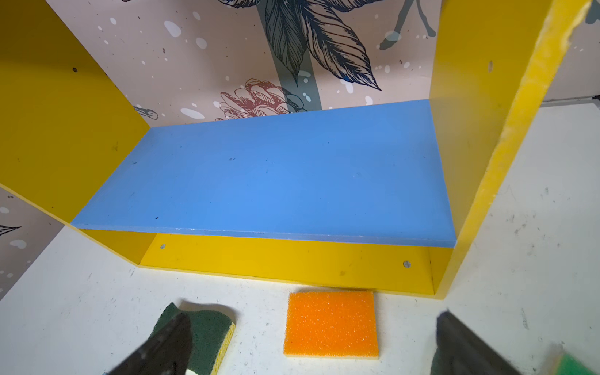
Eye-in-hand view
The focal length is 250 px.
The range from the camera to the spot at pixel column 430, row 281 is 31.2 centimetres.
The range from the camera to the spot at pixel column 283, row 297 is 36.7 centimetres.
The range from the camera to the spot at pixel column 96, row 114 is 39.9 centimetres.
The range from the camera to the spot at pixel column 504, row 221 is 34.1 centimetres.
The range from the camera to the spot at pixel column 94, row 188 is 39.7 centimetres.
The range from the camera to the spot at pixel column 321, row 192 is 27.8 centimetres.
